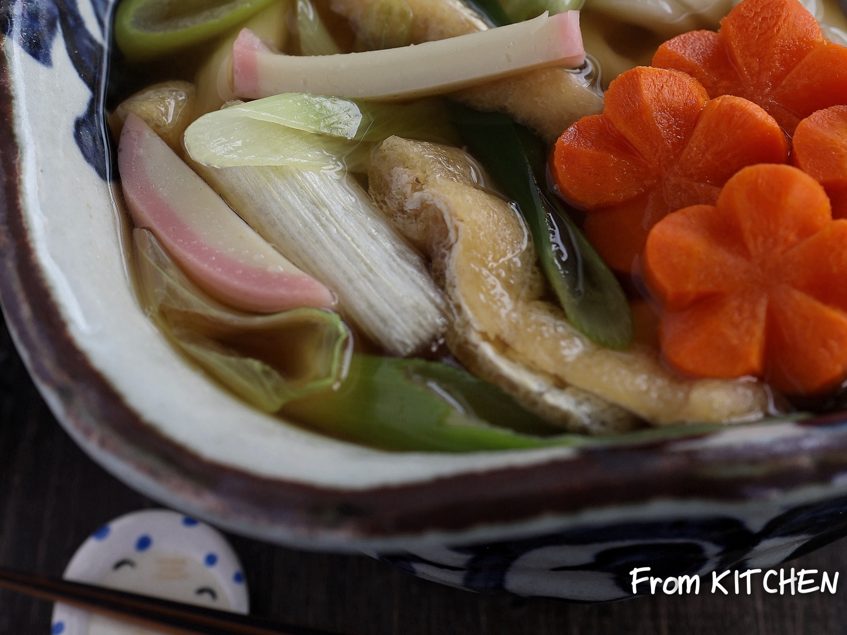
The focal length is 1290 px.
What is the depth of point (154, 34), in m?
0.186
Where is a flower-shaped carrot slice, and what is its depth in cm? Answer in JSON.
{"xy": [766, 283], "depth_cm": 14.4}
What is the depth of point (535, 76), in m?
0.177
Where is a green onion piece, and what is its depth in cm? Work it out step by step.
Pixel: (422, 410)
Opposite edges: (288, 404), (576, 438)
Apparent size = sqrt((576 - 288)^2 + (438 - 404)^2) = 290 px
Real size ≈ 3.4 cm
Depth = focal length * real size / apparent size = 1290 * 3.4 / 290 = 15.1 cm
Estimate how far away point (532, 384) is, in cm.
15.1
